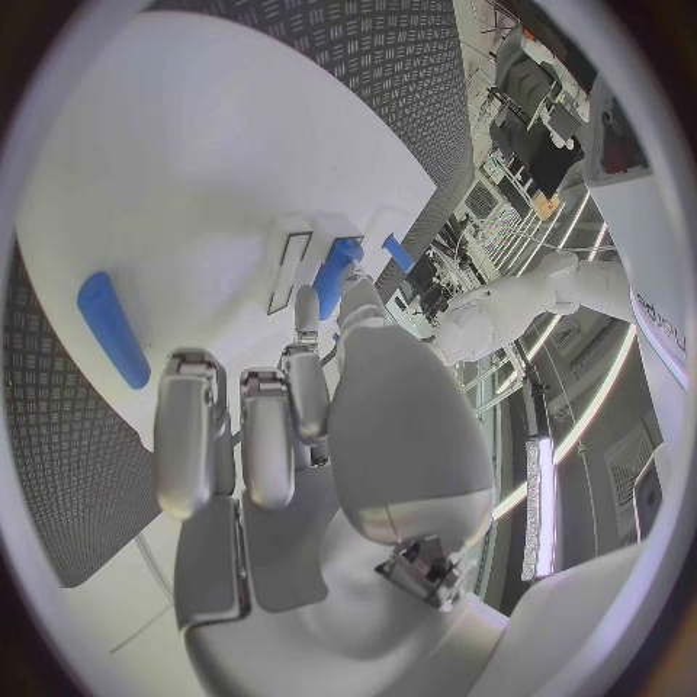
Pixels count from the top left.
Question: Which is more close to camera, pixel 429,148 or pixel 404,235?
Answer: Pixel 429,148

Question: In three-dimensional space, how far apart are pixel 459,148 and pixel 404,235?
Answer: About 149mm

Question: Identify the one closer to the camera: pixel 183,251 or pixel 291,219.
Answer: Pixel 183,251

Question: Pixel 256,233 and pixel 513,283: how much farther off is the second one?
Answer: About 207mm

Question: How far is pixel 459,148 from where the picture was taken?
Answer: About 204mm

